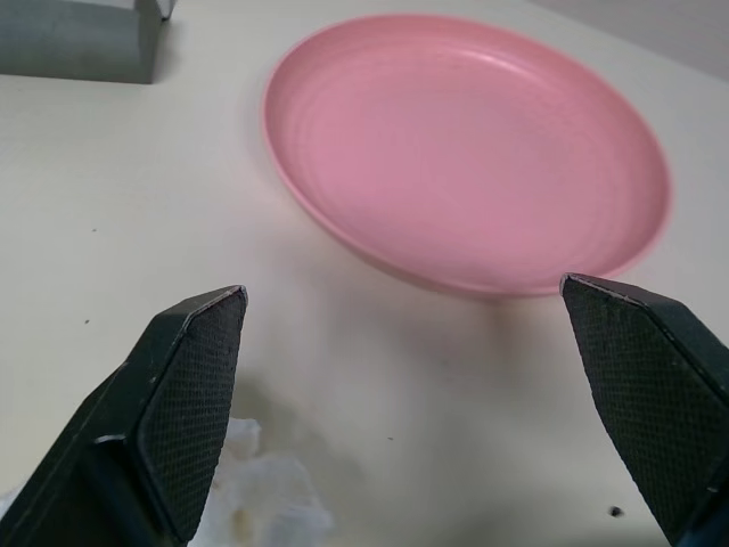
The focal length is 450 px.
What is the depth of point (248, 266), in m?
0.177
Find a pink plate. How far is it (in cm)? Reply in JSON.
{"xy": [467, 149], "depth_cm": 23.7}
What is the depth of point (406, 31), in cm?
26.3
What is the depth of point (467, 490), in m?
0.135
